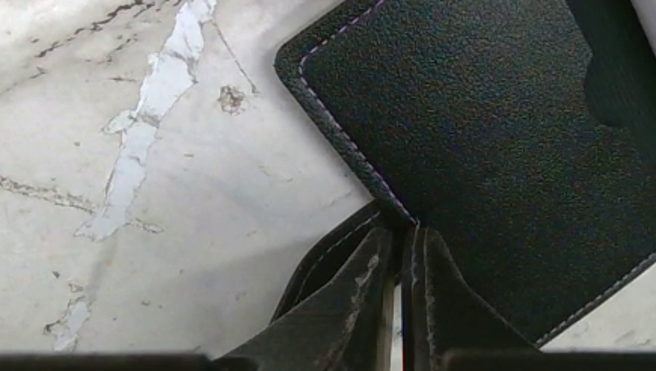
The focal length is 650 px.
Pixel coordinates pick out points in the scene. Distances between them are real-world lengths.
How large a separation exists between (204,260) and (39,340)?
0.036m

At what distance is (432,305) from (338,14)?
2.63 inches

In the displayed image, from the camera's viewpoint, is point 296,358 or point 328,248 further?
point 328,248

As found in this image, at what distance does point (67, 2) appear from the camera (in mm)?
127

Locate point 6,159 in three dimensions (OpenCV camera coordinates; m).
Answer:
(-0.060, -0.005, 0.134)

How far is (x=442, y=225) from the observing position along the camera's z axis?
0.502 ft

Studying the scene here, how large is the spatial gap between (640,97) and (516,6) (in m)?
0.041

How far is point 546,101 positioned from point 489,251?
0.128ft

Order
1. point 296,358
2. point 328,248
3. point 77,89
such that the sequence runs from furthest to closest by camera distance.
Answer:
point 328,248 > point 77,89 > point 296,358

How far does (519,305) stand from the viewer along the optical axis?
0.165 metres

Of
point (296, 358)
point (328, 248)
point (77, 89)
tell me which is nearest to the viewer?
point (296, 358)

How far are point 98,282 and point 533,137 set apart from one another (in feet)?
0.329

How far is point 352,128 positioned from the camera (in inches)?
5.58

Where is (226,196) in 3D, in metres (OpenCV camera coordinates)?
(-0.021, 0.002, 0.144)

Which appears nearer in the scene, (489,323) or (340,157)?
(489,323)

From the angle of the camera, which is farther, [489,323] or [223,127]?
[223,127]

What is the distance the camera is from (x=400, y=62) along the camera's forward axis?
13.9cm

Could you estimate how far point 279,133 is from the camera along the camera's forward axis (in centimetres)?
14.2

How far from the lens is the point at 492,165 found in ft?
0.493

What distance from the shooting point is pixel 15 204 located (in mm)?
137

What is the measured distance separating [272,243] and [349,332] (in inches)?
2.54

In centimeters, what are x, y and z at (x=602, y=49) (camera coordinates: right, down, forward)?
(6.5, -3.2, 14.5)

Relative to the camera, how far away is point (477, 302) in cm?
9.7
